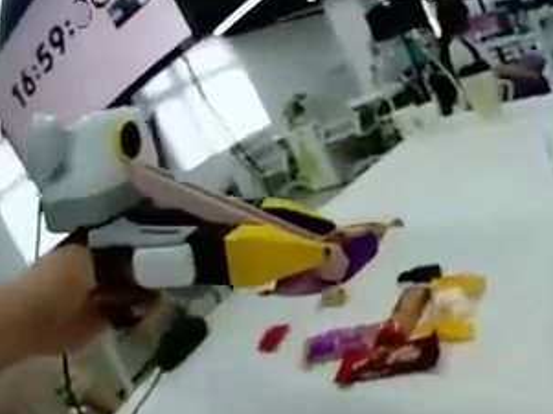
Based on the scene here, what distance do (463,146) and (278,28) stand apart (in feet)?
16.55

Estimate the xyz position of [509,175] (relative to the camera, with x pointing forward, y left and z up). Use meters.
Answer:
(0.503, -0.339, 0.057)

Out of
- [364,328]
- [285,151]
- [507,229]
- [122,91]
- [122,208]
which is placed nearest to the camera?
[122,208]

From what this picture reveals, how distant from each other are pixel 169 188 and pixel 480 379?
0.24 meters

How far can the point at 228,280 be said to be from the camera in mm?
191

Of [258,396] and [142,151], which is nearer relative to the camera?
[142,151]

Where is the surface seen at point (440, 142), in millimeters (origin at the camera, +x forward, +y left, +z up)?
(854, -375, 161)

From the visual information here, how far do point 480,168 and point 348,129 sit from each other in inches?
125.67

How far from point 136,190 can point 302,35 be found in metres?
5.57

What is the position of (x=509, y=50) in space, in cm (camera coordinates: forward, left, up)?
(228.9, -156.2, 121.1)

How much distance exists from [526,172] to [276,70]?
16.461 ft

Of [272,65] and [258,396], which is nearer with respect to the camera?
[258,396]

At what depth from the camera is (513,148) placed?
1.968ft

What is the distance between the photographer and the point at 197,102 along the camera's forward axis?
4838 millimetres

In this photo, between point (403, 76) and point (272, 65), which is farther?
point (272, 65)

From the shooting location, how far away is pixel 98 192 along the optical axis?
208 millimetres

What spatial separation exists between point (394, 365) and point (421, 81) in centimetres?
386.6

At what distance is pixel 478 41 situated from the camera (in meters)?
2.40

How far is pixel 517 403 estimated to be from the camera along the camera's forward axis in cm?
19.1

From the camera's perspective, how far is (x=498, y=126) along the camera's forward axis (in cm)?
76.8

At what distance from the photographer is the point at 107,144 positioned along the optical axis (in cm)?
21.4

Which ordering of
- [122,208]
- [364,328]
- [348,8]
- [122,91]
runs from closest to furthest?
[122,208] → [364,328] → [122,91] → [348,8]

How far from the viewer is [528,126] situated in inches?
26.65
